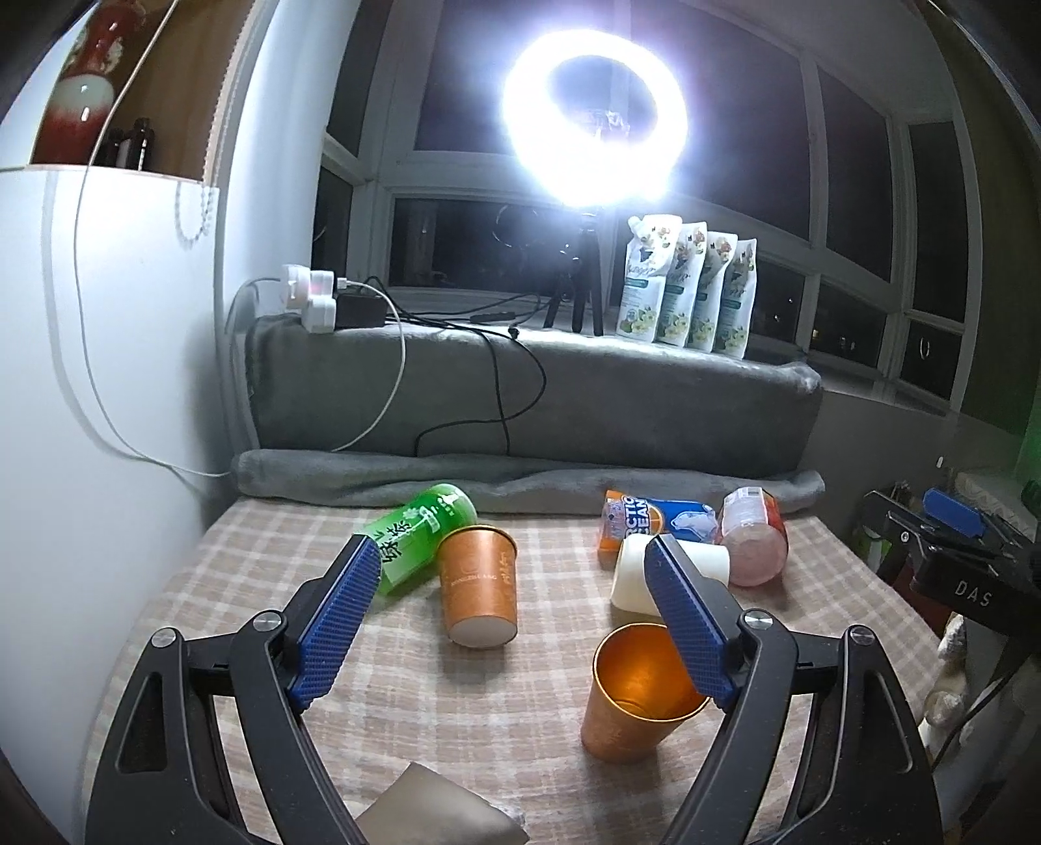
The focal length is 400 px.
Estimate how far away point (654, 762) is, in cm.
18.7
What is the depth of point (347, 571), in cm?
9.3
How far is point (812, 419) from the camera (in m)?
0.512
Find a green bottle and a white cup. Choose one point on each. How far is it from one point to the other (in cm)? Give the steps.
Green bottle: pixel (410, 532), depth: about 32.9 cm
White cup: pixel (630, 594), depth: about 30.6 cm
Difference in the image plane: about 19.3 cm
Depth difference = 32.9 - 30.6 = 2.3 cm
Distance = sqrt(difference in the image plane^2 + depth difference^2) = sqrt(19.3^2 + 2.3^2) = 19.4 cm
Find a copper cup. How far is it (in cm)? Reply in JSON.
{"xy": [641, 697], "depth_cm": 22.6}
